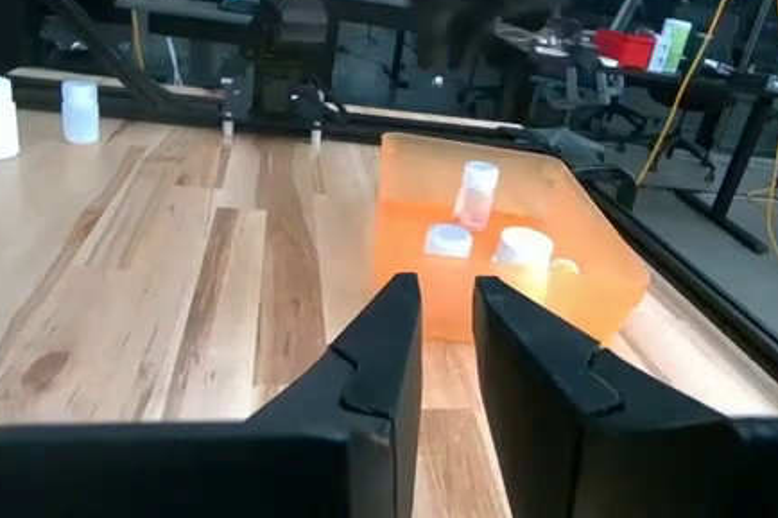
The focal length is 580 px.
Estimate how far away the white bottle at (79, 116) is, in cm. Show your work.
Actual span ~ 6.6 cm
Opposite edges: (79, 79), (79, 142)
Span in the image = 142 - 79 = 63 px
Distance = focal length * actual span / span in the image = 580 * 6.6 / 63 = 60.8 cm
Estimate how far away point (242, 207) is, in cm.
53.7
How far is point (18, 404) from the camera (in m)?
0.287
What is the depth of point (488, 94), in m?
3.178
